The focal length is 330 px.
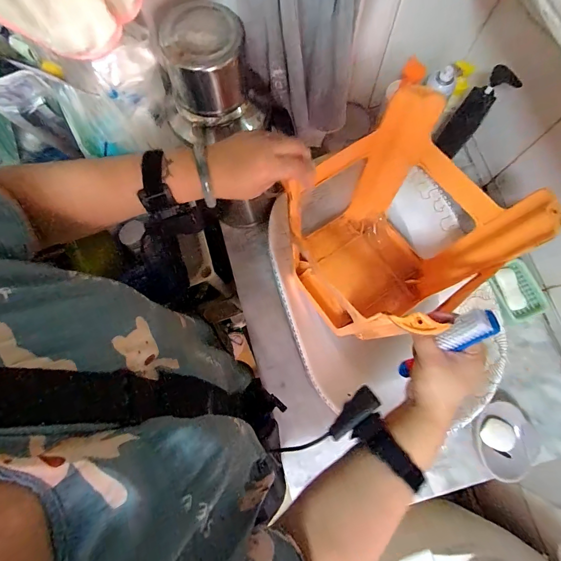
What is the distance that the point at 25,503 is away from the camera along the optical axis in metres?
0.18

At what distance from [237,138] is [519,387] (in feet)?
2.38

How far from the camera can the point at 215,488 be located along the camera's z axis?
27.5 centimetres

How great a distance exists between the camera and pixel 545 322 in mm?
680

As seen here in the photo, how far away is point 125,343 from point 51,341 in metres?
0.06

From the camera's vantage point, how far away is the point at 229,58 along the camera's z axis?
0.37 metres

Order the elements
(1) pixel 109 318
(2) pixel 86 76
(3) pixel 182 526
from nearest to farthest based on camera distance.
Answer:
(3) pixel 182 526, (1) pixel 109 318, (2) pixel 86 76

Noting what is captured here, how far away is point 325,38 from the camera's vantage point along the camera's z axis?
42.0 cm

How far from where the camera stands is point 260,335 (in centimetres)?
70.7

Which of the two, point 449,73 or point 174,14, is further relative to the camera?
point 449,73

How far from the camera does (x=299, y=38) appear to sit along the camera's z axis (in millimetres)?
417

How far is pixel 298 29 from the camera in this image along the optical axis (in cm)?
40.7

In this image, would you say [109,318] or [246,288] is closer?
[109,318]

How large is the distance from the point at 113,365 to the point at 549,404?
0.79 meters

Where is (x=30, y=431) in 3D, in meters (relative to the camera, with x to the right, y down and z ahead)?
(-0.152, 0.092, 0.202)

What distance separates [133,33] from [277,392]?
1.991ft

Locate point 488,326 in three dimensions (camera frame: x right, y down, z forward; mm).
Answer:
(215, 47, 341)

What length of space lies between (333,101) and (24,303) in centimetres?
47.7

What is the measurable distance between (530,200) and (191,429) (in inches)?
20.59

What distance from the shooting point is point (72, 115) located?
0.39 metres

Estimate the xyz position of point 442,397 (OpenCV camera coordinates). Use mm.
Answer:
(176, 127, 360)

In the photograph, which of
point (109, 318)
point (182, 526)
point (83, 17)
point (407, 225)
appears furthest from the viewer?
point (407, 225)
